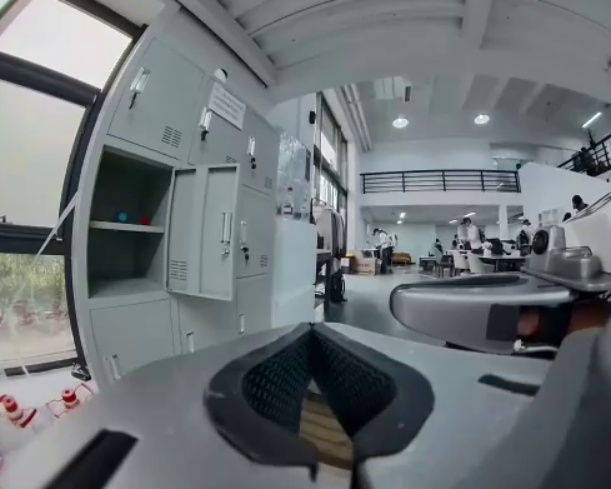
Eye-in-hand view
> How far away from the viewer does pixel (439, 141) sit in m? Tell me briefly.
5.21 m from the camera.
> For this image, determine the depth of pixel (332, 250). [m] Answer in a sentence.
It's 2.67 m away.
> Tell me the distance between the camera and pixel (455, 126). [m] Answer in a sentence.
I'd say 4.54 m.
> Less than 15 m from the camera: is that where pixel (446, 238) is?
Yes
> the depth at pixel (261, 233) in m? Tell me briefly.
Roughly 1.01 m from the viewpoint.
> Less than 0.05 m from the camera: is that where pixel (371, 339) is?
No
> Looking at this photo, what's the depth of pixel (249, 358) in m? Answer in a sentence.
Its depth is about 0.07 m.
